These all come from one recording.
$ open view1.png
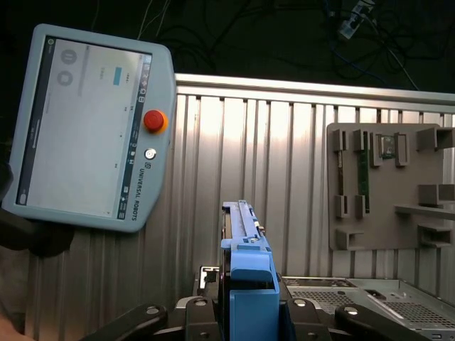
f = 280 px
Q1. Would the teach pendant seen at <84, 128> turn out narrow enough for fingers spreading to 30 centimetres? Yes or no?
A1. yes

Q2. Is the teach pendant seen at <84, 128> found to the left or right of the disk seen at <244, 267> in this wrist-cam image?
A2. left

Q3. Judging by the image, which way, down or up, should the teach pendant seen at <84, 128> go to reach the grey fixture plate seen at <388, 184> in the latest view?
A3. down

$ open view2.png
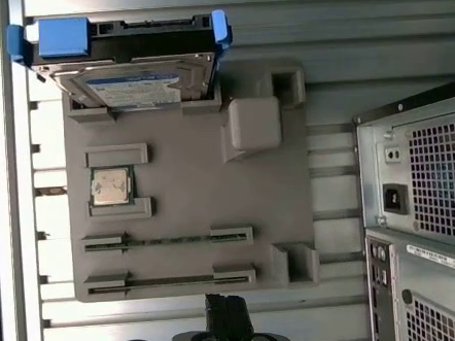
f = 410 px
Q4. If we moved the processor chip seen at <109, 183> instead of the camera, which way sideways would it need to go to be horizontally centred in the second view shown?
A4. right

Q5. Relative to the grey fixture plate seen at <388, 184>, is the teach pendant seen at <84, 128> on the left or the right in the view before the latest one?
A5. left

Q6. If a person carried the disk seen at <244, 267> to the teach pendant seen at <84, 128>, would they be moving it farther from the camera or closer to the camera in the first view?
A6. farther

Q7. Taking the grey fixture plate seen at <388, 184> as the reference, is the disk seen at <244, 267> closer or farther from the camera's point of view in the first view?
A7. closer

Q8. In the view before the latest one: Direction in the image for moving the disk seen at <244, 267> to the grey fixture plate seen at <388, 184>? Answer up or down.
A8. up

